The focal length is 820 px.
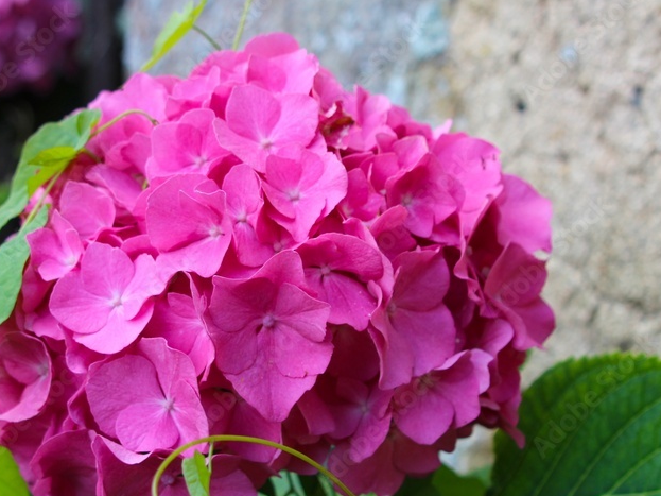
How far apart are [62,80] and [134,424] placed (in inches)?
84.9

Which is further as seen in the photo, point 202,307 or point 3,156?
point 3,156

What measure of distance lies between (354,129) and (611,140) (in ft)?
1.55

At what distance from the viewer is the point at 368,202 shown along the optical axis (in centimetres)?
57

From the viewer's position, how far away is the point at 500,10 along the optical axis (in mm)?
1117

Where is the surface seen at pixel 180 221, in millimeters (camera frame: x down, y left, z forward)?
(-18, 99, 536)

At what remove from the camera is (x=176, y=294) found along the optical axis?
53 cm

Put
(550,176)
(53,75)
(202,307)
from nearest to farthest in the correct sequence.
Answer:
(202,307) < (550,176) < (53,75)

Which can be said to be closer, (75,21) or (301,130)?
(301,130)

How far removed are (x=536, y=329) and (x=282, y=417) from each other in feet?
0.76

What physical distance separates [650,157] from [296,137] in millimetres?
524

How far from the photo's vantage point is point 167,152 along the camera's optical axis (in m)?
0.58

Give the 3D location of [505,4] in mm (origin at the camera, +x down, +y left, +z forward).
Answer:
(-327, -235, 1110)

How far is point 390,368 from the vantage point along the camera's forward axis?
0.53 m

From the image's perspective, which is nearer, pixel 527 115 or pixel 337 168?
pixel 337 168

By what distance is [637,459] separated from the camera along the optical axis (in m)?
0.71

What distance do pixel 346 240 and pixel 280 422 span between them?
0.12 m

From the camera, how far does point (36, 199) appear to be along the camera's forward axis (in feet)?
2.07

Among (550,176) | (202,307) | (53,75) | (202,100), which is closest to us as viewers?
(202,307)

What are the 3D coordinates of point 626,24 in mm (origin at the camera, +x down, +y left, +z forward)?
(-259, -344, 965)

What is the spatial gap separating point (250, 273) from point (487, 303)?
0.18 meters

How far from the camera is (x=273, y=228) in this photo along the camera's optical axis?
0.55 meters

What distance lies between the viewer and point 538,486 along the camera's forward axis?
28.9 inches
